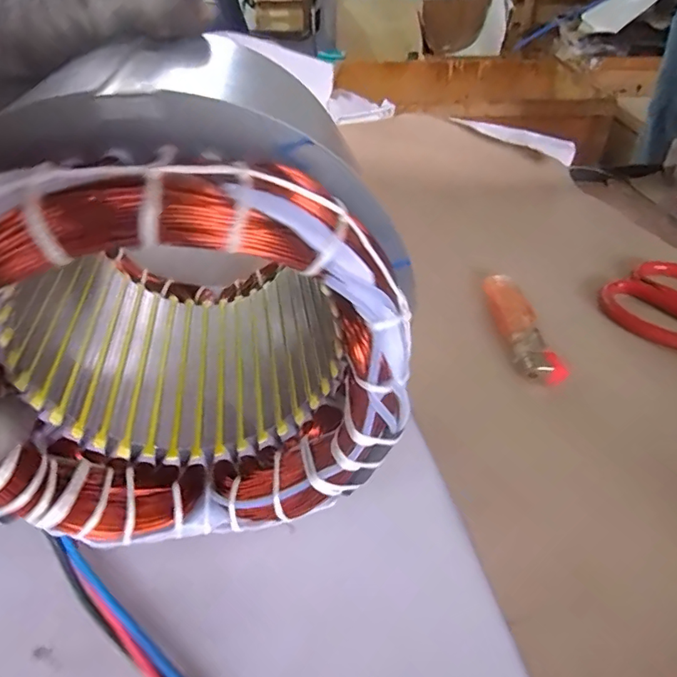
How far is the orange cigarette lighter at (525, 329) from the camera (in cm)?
28.7
